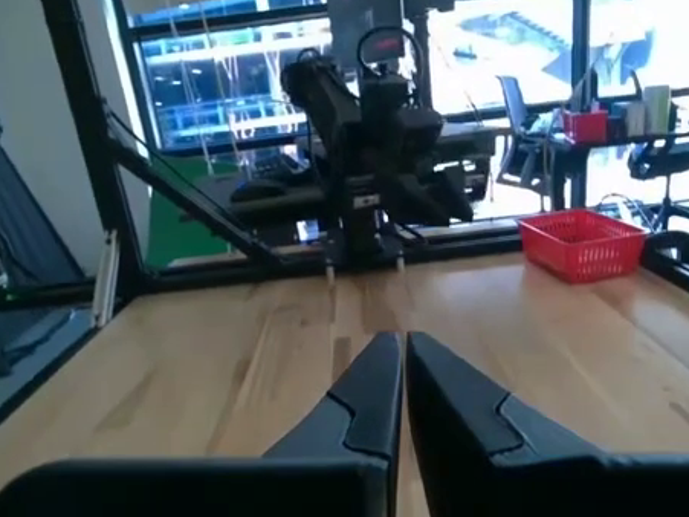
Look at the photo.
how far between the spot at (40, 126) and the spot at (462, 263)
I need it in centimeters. 293.9 cm.
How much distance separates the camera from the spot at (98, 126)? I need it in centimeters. 69.3 cm.
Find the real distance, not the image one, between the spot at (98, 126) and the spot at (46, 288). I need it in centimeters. 28.1 cm.
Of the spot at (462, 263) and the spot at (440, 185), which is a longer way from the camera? The spot at (462, 263).
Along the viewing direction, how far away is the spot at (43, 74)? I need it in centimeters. 278.6 cm.
